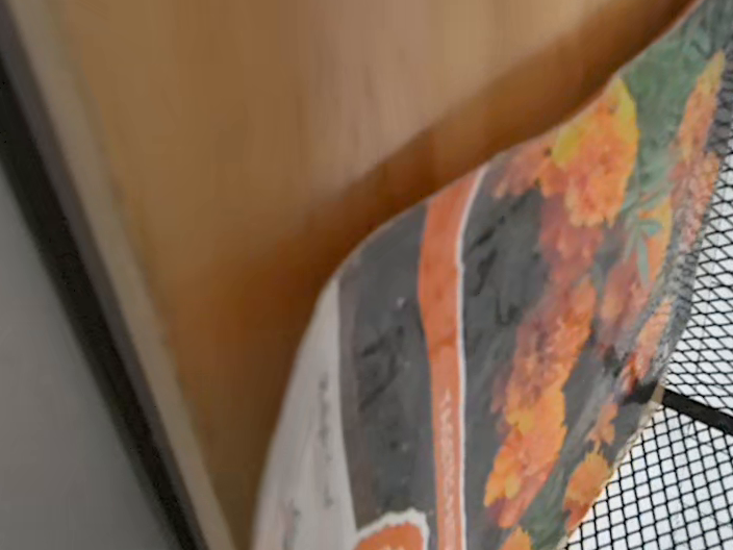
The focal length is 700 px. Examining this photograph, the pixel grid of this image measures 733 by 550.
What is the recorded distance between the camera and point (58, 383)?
0.068 meters

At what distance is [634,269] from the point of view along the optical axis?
0.159m

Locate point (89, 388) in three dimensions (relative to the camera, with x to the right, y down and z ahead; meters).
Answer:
(-0.030, 0.011, 0.072)

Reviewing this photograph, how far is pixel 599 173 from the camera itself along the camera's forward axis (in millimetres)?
126

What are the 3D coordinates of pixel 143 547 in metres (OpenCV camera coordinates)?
(-0.029, 0.033, 0.089)

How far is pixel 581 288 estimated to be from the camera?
13.9cm

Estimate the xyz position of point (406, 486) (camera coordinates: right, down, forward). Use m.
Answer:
(0.005, 0.030, 0.108)

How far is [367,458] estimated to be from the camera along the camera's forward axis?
9.6 centimetres

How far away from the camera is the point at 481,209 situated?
9.9 centimetres

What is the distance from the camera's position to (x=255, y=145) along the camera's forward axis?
6.7 cm

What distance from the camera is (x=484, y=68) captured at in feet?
0.314

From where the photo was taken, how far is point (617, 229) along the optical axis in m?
0.143

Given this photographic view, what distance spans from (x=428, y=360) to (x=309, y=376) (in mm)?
27
